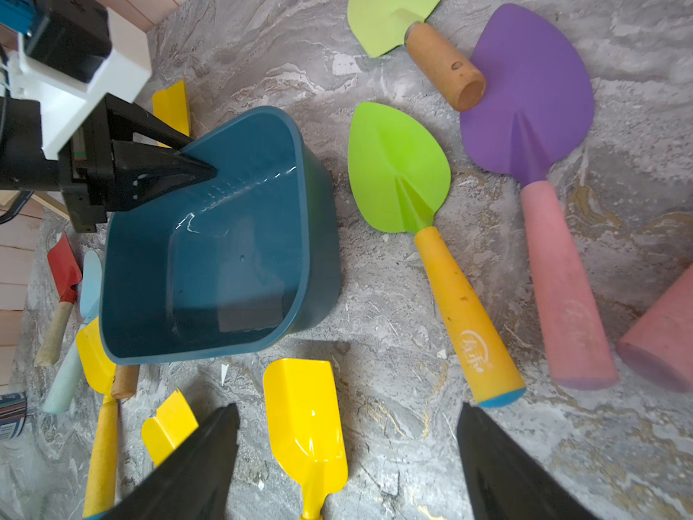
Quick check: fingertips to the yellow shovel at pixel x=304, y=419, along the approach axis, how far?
about 86 mm
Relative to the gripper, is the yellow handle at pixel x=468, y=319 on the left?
nope
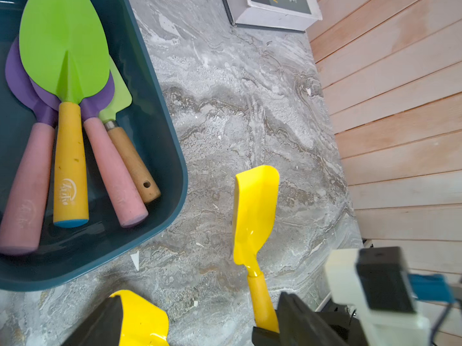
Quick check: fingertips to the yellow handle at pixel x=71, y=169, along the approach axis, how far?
about 101 mm
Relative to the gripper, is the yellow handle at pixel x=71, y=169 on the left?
yep
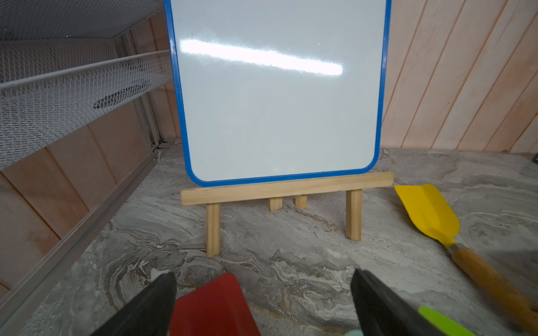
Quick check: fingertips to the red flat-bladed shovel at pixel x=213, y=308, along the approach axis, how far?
about 41 mm
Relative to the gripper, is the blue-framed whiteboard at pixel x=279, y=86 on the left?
nope
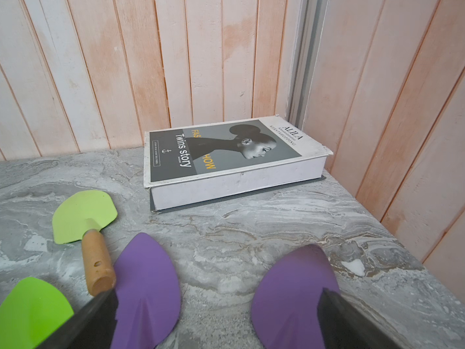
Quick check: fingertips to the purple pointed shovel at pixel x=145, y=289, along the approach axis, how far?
about 80 mm
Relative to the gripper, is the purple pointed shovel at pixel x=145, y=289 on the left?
yep
